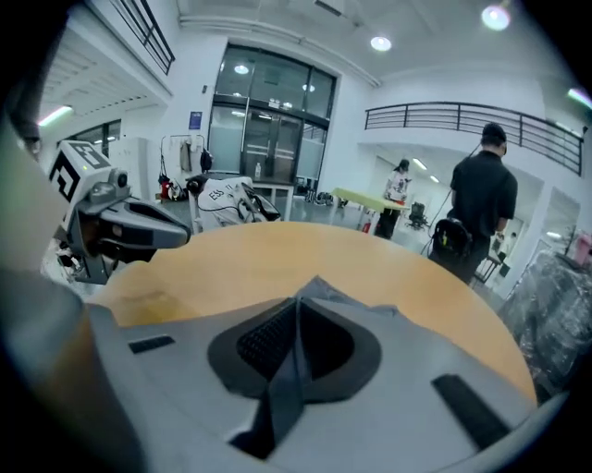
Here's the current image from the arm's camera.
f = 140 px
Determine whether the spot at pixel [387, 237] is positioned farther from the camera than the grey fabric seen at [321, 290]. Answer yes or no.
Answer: yes
